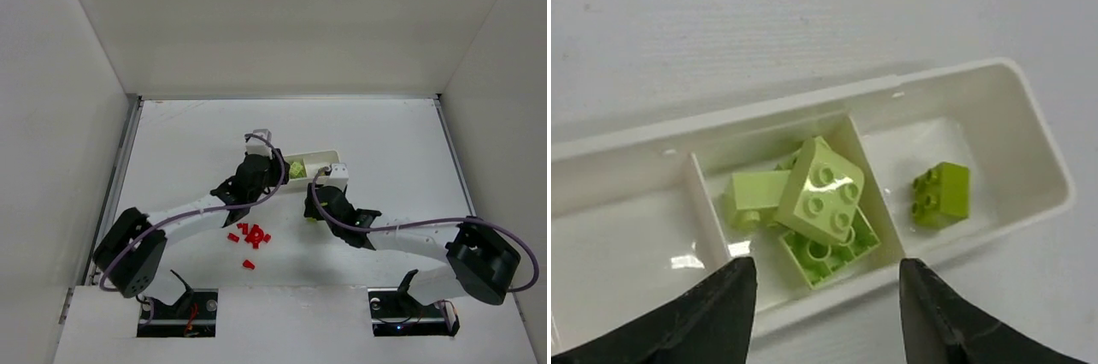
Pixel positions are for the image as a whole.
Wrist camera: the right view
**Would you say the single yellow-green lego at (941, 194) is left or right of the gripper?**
Right.

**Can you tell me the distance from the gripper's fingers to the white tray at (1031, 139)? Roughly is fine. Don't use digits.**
Twenty-one centimetres.

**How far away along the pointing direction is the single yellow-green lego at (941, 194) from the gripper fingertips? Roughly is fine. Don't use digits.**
Eleven centimetres.

